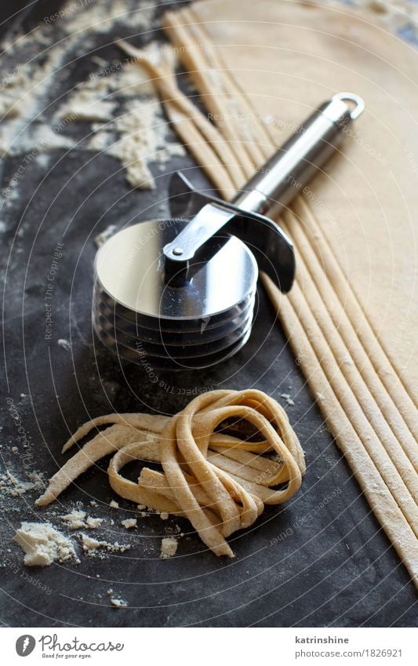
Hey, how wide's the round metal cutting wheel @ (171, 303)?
6.3 cm

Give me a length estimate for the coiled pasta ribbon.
9.6 cm

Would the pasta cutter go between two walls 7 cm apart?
Yes

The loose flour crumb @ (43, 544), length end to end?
2.5 cm

